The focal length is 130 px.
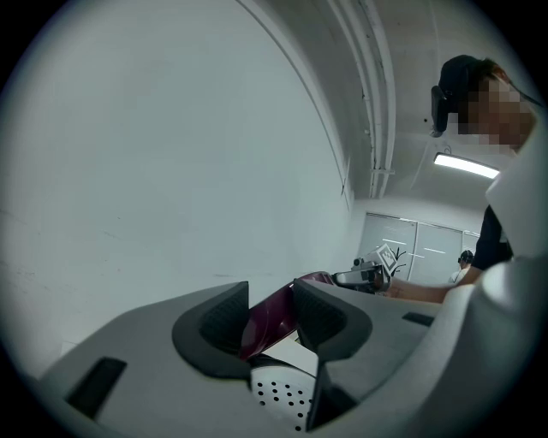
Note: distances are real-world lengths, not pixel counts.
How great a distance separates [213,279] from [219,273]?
1.12 inches

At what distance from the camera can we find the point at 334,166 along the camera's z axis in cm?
115.8

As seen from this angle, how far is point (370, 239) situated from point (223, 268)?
2904 millimetres

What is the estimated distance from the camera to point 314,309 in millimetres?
71

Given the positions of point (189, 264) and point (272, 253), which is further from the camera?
point (272, 253)

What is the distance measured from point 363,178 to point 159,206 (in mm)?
3501

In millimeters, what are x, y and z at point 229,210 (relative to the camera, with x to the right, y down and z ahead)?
(-138, -27, 407)

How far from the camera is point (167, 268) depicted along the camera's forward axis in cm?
27.6

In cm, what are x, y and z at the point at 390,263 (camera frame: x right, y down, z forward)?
(27.7, 10.8, 23.4)

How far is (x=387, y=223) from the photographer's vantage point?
220.3 cm

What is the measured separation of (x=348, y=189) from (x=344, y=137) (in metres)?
0.84

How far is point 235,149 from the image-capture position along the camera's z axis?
1.248ft

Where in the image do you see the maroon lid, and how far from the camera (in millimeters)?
[272, 319], 87 millimeters

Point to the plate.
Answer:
(278, 394)

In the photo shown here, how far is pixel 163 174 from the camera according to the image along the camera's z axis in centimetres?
24.4

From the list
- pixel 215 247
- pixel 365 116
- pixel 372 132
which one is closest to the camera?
pixel 215 247

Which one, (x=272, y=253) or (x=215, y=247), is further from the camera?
(x=272, y=253)

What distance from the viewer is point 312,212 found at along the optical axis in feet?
2.92

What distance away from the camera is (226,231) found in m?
0.41
